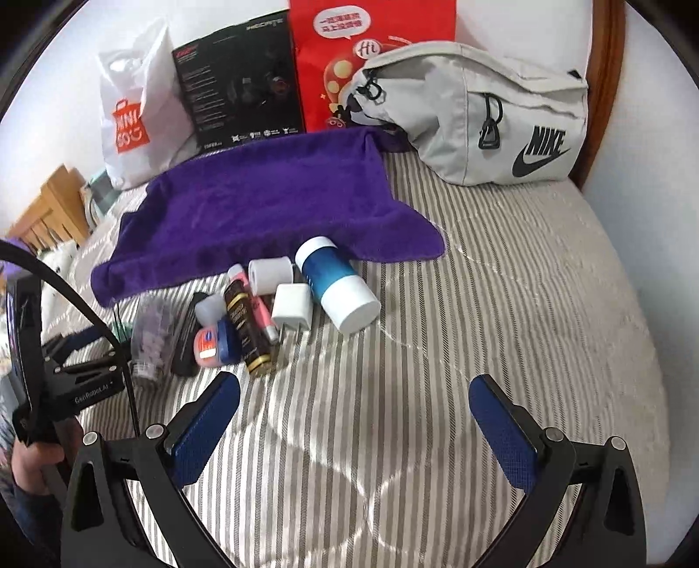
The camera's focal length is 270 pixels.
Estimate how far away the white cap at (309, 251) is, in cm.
21.6
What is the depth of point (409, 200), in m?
0.28
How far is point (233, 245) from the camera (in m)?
0.21
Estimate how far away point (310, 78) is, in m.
0.29
